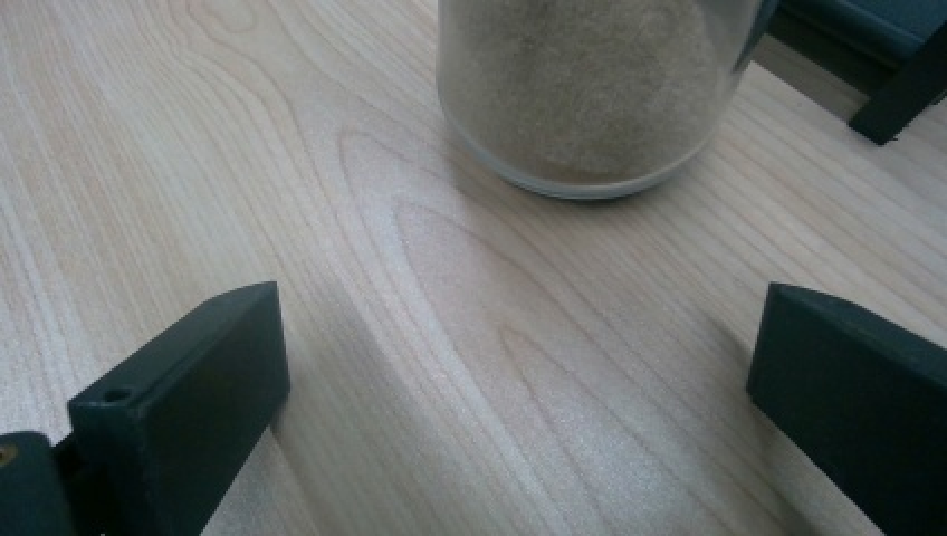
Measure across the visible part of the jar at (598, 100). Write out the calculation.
True size ~ 6.5 cm
Opposite edges: (441, 100), (729, 100)
Size in the image = 729 - 441 = 288 px
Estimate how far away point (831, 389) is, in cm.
6.9
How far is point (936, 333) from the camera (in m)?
0.107
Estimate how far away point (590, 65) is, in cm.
8.9
